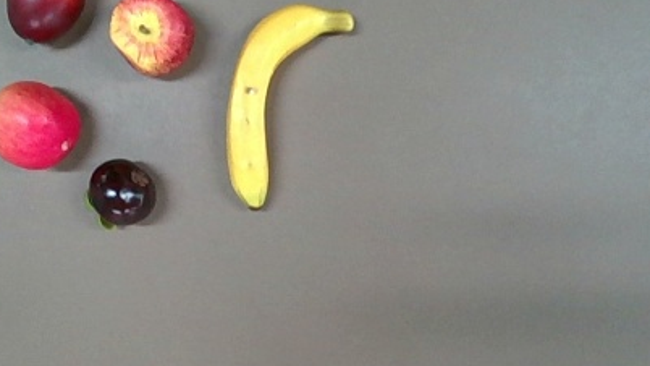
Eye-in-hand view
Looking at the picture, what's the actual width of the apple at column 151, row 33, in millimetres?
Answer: 70 millimetres.
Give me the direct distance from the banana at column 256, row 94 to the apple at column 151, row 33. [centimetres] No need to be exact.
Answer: 10 centimetres.
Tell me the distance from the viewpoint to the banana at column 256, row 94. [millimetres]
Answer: 546 millimetres.
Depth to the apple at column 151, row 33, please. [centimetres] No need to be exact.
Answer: 52 centimetres.
